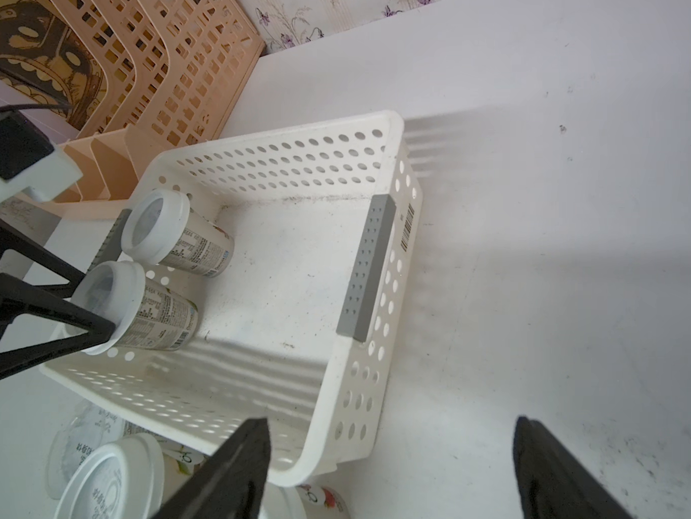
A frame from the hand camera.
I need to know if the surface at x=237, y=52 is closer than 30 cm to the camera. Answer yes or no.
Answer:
no
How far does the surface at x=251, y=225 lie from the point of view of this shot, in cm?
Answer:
about 38.9 cm
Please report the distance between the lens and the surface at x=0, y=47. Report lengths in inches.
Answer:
about 19.0 in
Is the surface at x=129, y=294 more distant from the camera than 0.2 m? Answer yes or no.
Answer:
yes
